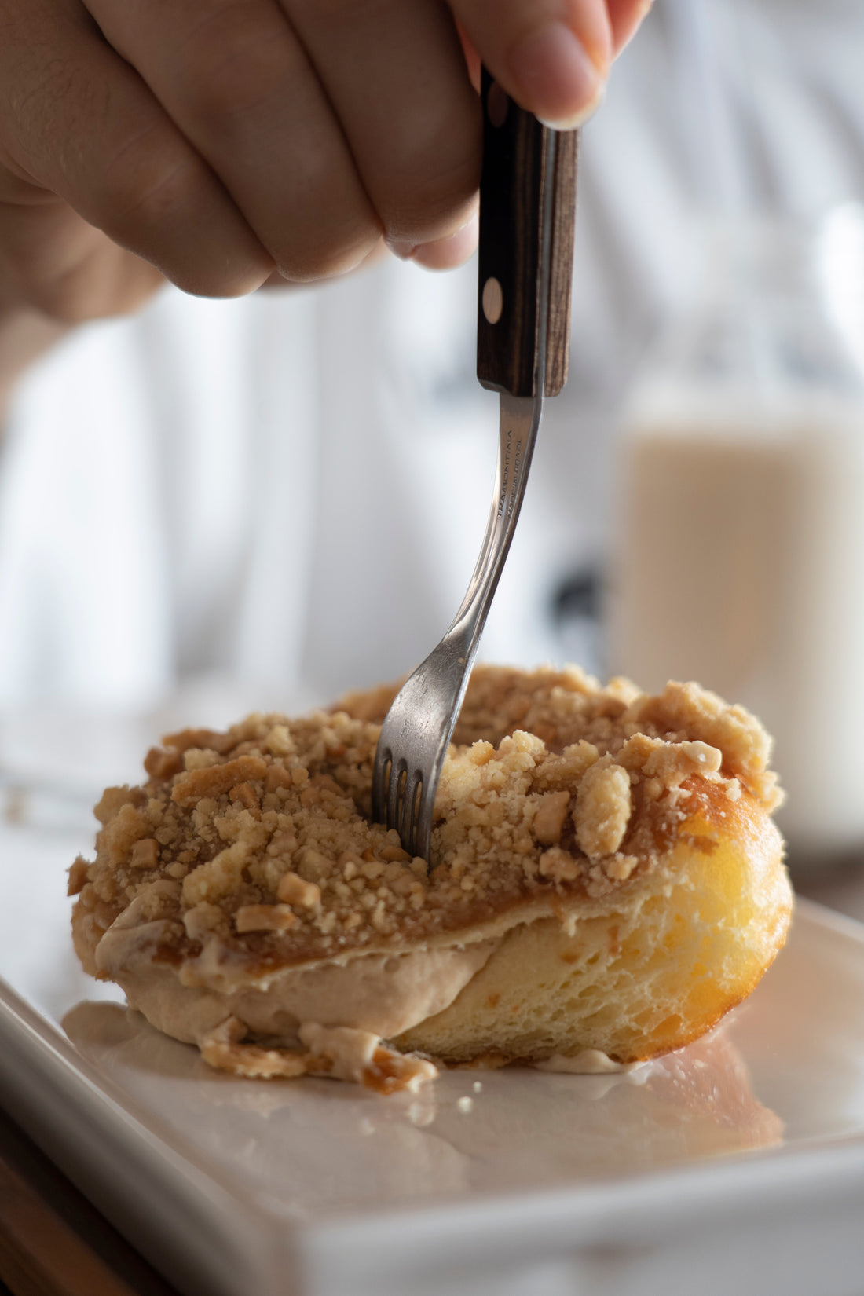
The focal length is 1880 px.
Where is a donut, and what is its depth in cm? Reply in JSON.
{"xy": [463, 936], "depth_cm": 26.1}
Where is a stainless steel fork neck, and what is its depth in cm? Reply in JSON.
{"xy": [499, 518], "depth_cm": 26.9}
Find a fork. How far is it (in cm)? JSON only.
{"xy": [521, 382], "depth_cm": 26.0}
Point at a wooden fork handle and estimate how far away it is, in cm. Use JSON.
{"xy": [524, 247], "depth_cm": 25.4}
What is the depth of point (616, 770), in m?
0.266
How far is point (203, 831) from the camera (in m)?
0.272
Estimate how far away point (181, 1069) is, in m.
0.252
